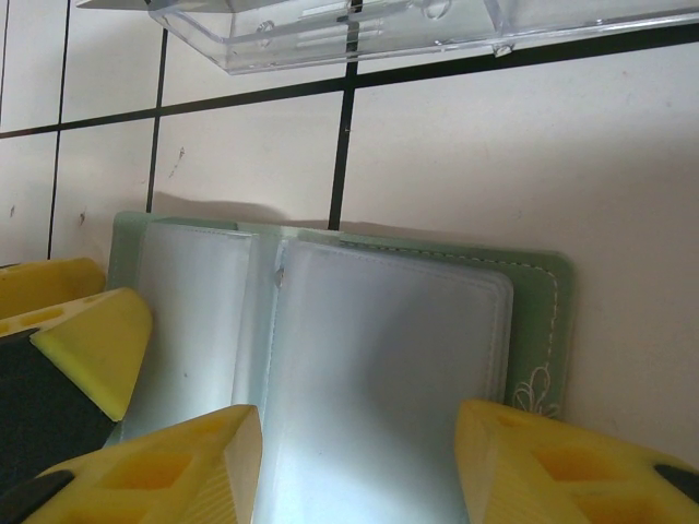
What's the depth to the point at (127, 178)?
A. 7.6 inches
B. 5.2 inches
A

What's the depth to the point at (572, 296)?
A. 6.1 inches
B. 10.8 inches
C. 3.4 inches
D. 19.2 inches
C

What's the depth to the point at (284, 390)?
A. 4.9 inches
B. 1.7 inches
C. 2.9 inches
A

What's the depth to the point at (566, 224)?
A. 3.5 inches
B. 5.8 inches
A

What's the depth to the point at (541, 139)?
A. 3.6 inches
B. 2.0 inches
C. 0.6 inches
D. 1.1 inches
A

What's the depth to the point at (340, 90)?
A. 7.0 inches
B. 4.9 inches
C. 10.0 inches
B

